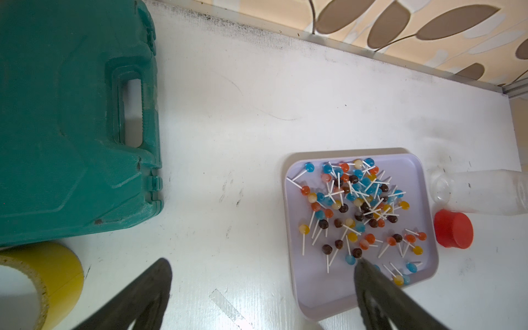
How far forward must the end effector still travel before its fingertips come level with the yellow tape roll?
A. 5.6 cm
B. 2.6 cm
Answer: A.
Along the line the hand is pointing, how far ahead of the fingertips does the green case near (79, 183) lie?
A. 8.5 cm
B. 36.8 cm
C. 17.6 cm
D. 76.9 cm
Answer: A.
In the end effector frame, what up/down move lines me up with the lilac tray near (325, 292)?
A. down: 21.2 cm
B. up: 21.2 cm
Answer: A.
left or right to line up w/ the lilac tray?
A. left
B. right
Answer: B.
if the hand moves 7 cm straight ahead, does it still fall short of the lilac tray
A. Yes
B. No
Answer: A.
